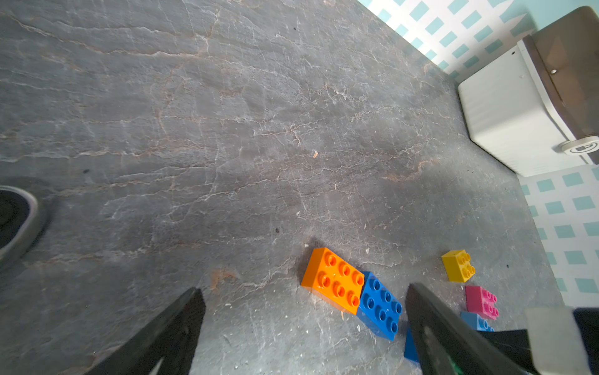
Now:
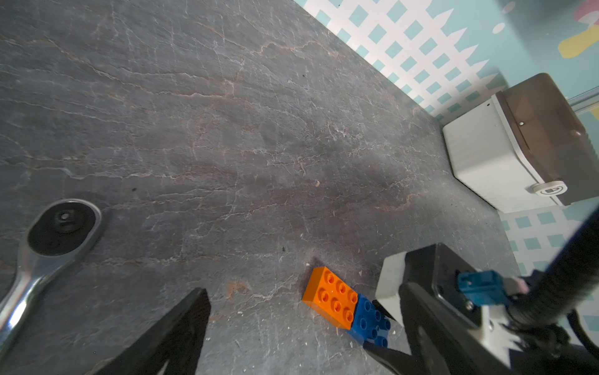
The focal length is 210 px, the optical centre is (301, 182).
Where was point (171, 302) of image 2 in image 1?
[142, 299]
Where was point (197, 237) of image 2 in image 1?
[171, 222]
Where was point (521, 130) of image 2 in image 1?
[553, 79]
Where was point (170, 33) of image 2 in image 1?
out of view
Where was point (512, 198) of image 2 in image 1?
[534, 160]
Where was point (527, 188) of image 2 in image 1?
[554, 148]
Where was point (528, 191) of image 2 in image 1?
[555, 151]
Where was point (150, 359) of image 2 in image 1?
on the gripper
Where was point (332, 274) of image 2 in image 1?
[334, 255]
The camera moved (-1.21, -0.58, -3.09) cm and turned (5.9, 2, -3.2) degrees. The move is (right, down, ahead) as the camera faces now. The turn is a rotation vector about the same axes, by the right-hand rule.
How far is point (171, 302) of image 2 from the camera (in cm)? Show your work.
Same point in image 1: (142, 299)
Lens distortion: small, but non-square pixels can throw off triangulation
Depth ≈ 14.4 cm
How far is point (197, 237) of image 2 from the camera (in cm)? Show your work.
Same point in image 1: (171, 222)
Lens distortion: small
Corrected for the turn = (171, 222) rotated by (-5.9, -2, 3.2) degrees = (155, 238)
Parallax in x = 155 − 197 = -42 px
Pixels from centre = 155 − 301 = -146 px
Depth = (focal length × move right − pixels from centre × move ahead) ÷ parallax = (210 × (-1.21) − (-146) × (-3.09)) ÷ (-42) = (-254.1 − 451.14) ÷ (-42) = -705.24 ÷ (-42) = 16.8 cm
